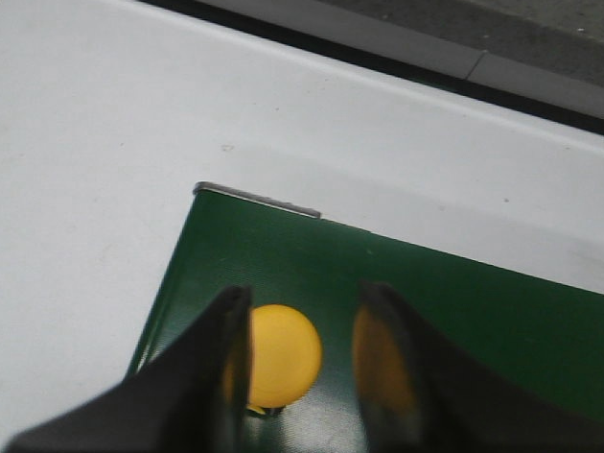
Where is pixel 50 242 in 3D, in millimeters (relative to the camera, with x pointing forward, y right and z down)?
(327, -173, 11)

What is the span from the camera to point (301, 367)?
19.0 centimetres

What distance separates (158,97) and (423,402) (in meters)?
0.354

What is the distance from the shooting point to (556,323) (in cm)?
27.5

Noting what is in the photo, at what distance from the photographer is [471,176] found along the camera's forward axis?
0.385 m

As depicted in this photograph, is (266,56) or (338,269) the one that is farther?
(266,56)

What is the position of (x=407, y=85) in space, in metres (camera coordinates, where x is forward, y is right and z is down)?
(0.412, 0.094, -0.124)

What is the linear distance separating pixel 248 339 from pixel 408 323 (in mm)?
38

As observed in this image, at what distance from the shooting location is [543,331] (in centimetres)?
27.3

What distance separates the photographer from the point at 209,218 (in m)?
0.275

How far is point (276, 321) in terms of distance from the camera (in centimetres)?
19.6

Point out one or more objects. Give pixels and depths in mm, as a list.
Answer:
- yellow button (281,355): 190 mm
- green belt (455,304): 273 mm

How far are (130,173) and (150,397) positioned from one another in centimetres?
30.6

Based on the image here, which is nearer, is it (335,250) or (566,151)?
(335,250)

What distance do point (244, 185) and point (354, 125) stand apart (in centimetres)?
10.8

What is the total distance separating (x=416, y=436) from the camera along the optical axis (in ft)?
0.268

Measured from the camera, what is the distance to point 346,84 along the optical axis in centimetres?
40.5
